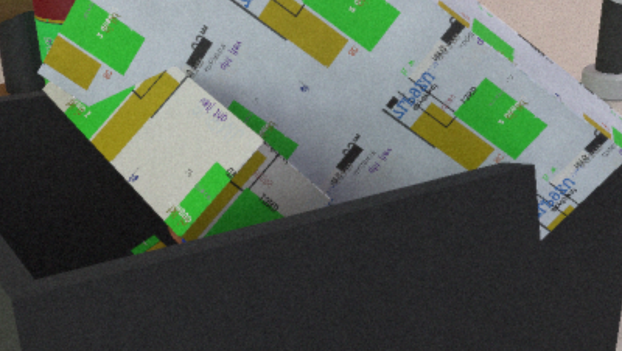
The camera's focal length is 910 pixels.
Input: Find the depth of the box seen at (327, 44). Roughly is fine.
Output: Around 0.52m.
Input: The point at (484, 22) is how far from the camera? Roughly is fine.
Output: Around 0.52m.
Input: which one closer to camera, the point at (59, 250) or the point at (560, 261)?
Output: The point at (560, 261).
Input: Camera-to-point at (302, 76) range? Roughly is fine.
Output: Around 0.54m.
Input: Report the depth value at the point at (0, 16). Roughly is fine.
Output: Around 1.10m.
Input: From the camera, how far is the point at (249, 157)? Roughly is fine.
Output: Around 0.48m.
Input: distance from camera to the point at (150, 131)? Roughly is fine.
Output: Around 0.54m.
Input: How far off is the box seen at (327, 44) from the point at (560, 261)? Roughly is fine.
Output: Around 0.21m.
